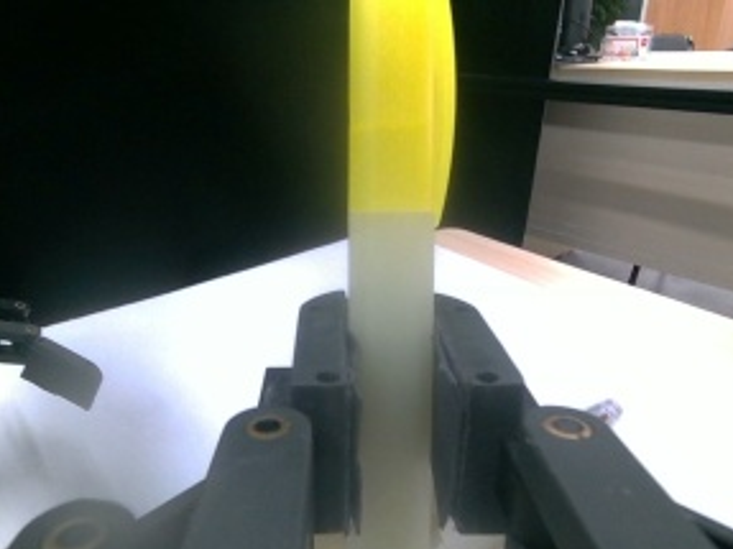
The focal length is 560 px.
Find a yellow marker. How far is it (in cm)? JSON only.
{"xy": [399, 29], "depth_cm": 8.5}
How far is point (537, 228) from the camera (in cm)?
170.8
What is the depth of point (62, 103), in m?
0.634
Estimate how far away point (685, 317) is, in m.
0.441
